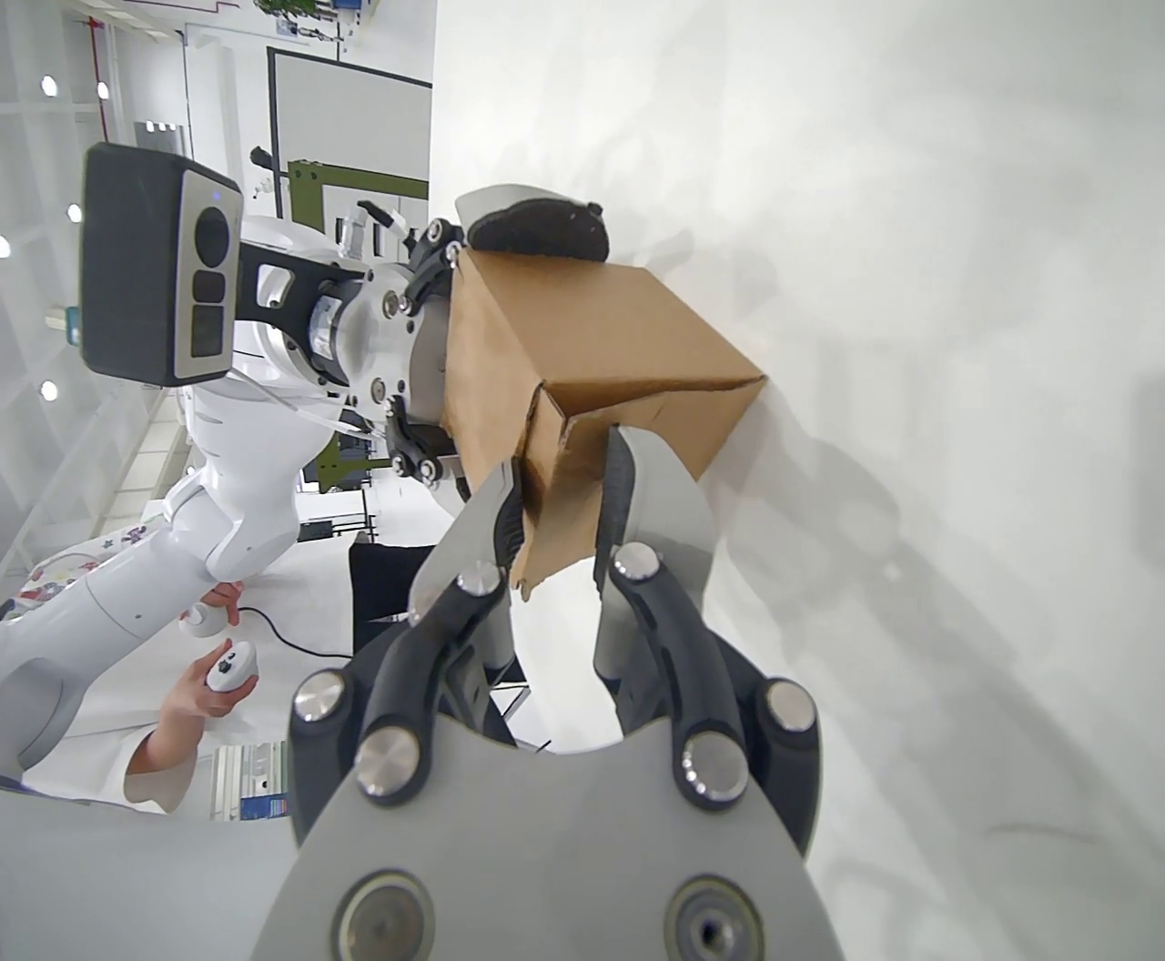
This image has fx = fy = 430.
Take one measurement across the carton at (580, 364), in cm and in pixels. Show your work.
Physical span ≈ 10.2 cm
Edge pixels: (457, 451), (677, 297)
Span in pixels = √((677 − 457)² + (451 − 297)²) = 269 px
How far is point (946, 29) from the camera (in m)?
0.082
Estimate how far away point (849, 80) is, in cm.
10.3
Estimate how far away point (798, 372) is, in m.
0.128
